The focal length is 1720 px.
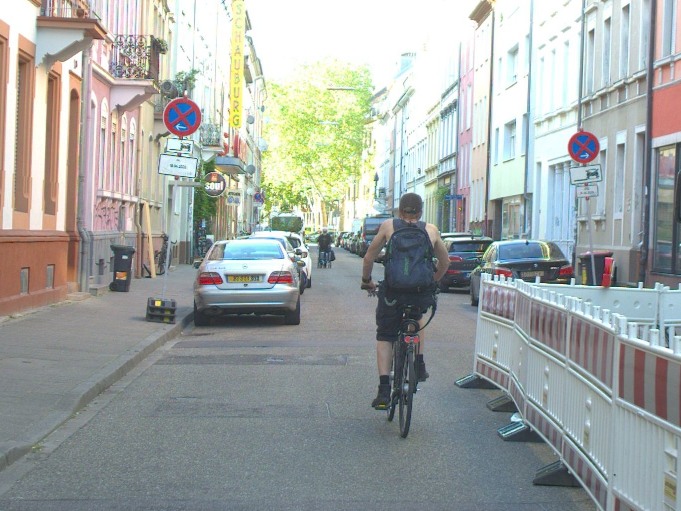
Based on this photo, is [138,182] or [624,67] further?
[624,67]

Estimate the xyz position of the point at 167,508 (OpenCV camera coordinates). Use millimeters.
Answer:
(-929, 1349, 9196)

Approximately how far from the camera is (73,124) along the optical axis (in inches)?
1143

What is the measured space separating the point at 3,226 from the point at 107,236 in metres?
11.0

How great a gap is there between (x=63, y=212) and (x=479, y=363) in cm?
1084

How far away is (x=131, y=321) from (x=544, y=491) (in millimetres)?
14937

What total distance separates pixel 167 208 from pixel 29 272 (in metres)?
23.3

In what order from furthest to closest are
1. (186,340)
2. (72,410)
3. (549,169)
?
1. (549,169)
2. (186,340)
3. (72,410)

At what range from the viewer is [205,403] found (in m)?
14.8

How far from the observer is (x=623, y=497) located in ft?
26.8

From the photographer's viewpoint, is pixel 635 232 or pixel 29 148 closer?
pixel 29 148

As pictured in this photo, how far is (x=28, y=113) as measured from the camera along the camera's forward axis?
24.4 metres

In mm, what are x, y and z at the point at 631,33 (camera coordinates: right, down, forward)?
(7367, -5571, 43510)

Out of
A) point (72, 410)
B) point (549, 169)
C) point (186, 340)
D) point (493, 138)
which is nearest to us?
point (72, 410)

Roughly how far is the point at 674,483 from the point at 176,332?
16.4m

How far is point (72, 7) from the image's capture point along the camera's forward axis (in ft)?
93.5

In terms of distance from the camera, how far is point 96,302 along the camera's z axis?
29039 mm

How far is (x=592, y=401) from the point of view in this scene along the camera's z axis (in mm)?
9729

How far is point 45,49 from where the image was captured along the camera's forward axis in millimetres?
25863

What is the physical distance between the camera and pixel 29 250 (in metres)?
24.4

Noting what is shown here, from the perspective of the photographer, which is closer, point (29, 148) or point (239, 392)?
point (239, 392)

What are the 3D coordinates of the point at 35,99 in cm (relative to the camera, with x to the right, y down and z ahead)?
(-462, -234, 2595)

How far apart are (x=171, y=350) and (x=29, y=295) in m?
3.81
